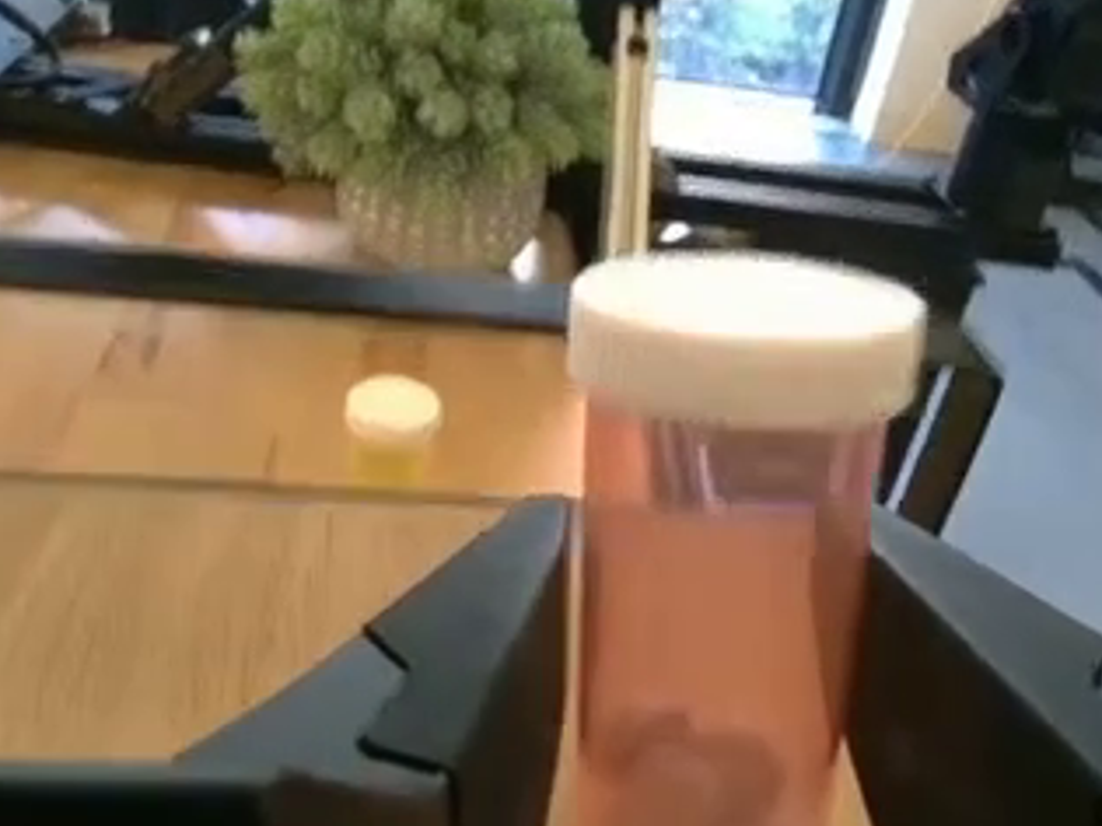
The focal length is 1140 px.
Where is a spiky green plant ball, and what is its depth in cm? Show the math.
Pixel: (425, 78)
Opposite edges: (239, 69), (595, 59)
Span in the image = √((595 - 239)² + (69 - 59)²) = 356 px
Physical span ≈ 15.5 cm
Distance from the camera = focal length · physical span / span in the image = 1140 · 15.5 / 356 = 49.6 cm
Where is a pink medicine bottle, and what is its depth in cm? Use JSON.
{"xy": [743, 351], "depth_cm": 8.8}
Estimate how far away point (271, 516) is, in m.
0.154
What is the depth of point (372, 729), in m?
0.063
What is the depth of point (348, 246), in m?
0.541
